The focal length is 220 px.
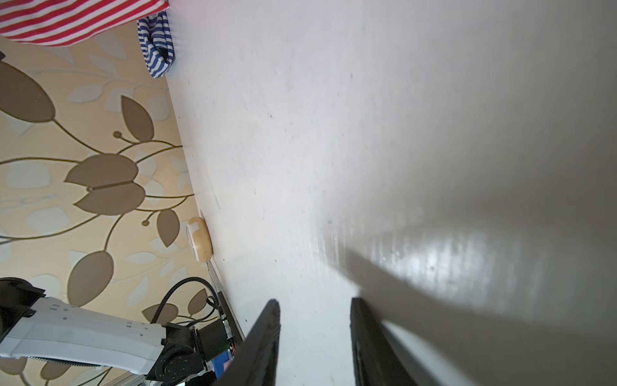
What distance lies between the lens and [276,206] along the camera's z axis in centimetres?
14.1

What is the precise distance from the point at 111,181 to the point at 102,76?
24.3cm

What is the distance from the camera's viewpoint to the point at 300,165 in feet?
0.342

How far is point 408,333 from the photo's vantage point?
77mm

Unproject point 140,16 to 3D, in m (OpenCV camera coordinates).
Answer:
(-0.231, -0.212, 0.285)

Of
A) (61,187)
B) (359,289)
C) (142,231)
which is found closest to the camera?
(359,289)

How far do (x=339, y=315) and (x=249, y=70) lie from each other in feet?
0.443

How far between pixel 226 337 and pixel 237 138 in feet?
1.539

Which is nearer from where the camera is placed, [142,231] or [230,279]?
[230,279]

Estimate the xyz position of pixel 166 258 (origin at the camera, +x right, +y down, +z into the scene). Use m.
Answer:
(-0.468, 0.209, 0.678)

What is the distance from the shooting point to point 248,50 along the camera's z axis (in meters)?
0.118

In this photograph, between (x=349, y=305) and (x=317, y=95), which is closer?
(x=317, y=95)

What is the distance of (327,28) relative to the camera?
6.9 cm

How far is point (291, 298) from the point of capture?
16.1cm

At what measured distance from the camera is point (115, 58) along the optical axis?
1.744 ft

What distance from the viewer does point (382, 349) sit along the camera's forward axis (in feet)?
0.213

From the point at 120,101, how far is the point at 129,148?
0.110m

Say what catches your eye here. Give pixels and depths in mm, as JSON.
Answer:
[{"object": "table", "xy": [451, 260], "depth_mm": 59}]
